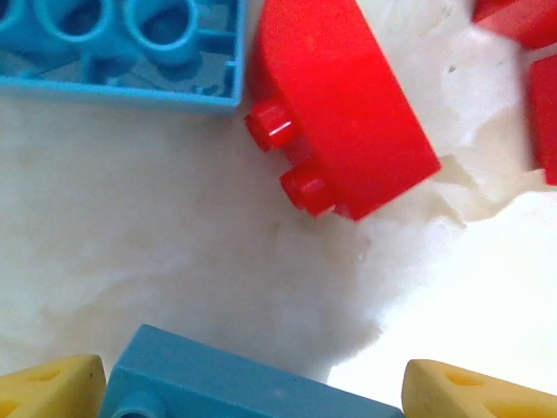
Euclidean distance point (64, 390) to the red curved brick at (341, 108) (inches): 2.8
the red curved brick at (341, 108) camera distance (inches): 3.0
range to point (64, 390) (inches): 2.8
the upside-down blue brick at (79, 35) camera range (inches): 3.2
point (113, 302) range from camera (inches): 4.0
measured depth of point (519, 223) (inches): 4.6
